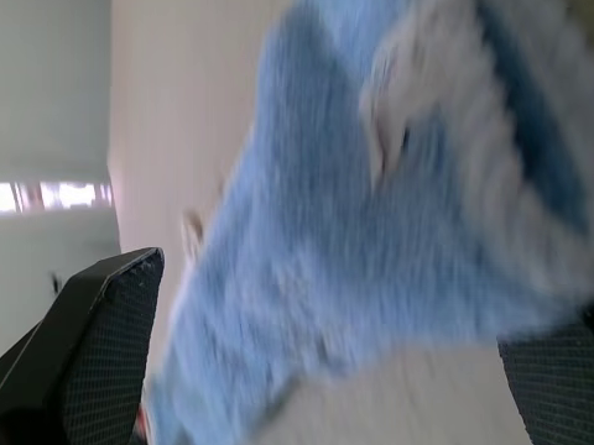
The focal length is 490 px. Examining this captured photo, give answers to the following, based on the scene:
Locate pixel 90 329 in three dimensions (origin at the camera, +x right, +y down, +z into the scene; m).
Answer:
(-0.028, 0.014, 0.065)

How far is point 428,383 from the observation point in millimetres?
119

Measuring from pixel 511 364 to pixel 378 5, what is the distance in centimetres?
6.4

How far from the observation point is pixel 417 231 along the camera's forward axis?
0.073 meters

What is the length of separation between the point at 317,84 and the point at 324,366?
8.6 cm

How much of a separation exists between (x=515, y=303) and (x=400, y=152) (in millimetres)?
26

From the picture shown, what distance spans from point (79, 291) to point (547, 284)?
0.067 meters

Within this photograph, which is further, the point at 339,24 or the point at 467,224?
the point at 339,24

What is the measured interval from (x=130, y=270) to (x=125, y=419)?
0.025 meters

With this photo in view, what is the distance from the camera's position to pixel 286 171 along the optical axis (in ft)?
0.312

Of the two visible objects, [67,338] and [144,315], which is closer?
[67,338]

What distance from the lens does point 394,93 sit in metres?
0.073

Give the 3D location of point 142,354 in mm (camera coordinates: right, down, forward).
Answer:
(-29, 24, 89)

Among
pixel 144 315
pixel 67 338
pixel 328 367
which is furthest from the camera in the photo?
pixel 328 367

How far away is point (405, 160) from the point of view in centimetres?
7.2

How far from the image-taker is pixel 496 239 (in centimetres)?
6.6

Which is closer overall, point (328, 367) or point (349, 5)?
point (349, 5)

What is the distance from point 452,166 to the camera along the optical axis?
0.223 ft

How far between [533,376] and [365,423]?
0.262 ft

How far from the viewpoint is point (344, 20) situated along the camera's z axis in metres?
0.092

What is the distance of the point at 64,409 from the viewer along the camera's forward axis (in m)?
0.058

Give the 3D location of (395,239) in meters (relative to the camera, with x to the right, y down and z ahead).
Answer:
(0.015, 0.002, 0.076)

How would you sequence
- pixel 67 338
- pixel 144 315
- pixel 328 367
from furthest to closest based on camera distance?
pixel 328 367
pixel 144 315
pixel 67 338
